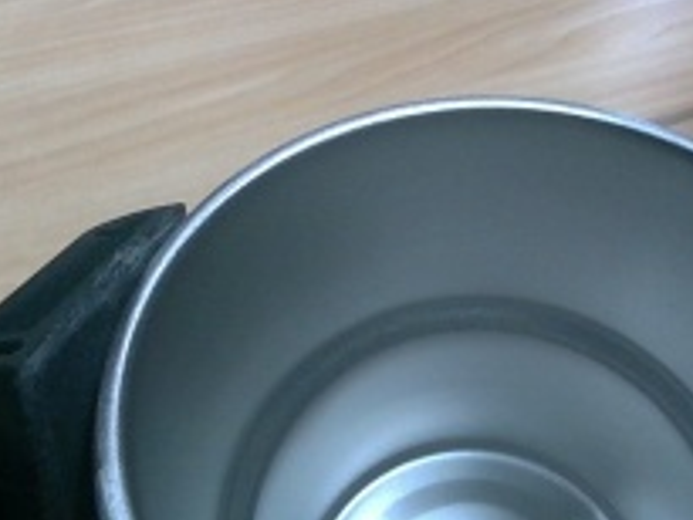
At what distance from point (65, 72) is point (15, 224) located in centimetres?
8.1

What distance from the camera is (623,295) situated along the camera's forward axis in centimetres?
8.6

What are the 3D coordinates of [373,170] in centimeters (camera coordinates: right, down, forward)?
(0.3, -1.0, 8.3)

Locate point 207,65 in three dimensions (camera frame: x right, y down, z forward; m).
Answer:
(-0.053, -0.076, 0.289)

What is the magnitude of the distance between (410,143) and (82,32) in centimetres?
26.5

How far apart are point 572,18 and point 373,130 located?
10.54 inches

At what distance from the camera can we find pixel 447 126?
0.08 metres

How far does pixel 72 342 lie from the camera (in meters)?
0.07

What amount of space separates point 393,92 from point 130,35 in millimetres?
113

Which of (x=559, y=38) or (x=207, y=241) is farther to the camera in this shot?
(x=559, y=38)

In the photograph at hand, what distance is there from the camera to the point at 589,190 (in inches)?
3.24

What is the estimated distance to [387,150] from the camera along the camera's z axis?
8.2 cm

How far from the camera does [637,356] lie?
87 mm

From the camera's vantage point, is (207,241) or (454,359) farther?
(454,359)

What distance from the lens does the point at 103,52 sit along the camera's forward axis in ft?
0.97

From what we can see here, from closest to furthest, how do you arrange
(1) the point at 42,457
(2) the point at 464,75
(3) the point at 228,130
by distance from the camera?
(1) the point at 42,457
(3) the point at 228,130
(2) the point at 464,75

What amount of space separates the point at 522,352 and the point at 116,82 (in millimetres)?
231

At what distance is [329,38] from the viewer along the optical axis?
302 millimetres

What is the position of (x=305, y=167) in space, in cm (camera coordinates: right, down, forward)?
(-0.4, -1.0, 7.9)

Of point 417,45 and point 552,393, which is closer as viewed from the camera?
point 552,393

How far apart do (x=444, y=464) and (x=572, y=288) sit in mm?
31

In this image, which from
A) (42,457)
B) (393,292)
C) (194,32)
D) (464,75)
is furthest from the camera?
(194,32)

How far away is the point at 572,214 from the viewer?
8.5 cm
